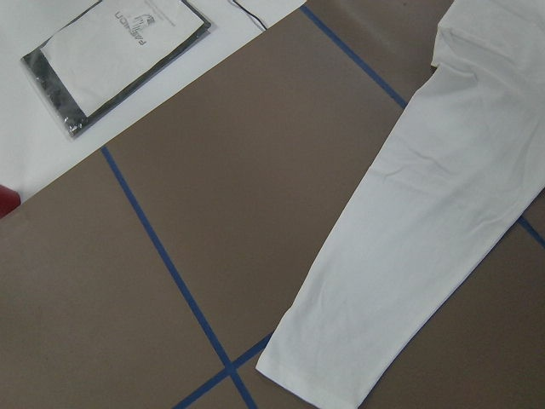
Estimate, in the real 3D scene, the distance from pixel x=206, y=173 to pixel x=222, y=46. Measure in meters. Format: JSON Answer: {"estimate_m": 0.338}
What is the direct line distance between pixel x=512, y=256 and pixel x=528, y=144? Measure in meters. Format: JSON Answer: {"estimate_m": 0.155}
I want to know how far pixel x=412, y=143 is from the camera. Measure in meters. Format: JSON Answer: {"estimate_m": 0.547}
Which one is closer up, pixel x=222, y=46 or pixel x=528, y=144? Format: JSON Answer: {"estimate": "pixel x=528, y=144"}
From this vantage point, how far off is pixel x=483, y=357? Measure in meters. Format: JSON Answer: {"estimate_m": 0.451}
